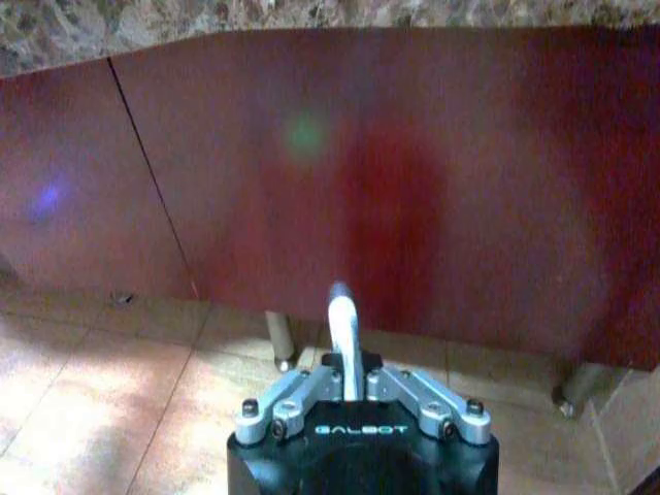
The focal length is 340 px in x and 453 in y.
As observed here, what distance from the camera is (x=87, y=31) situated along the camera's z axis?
1.035 feet
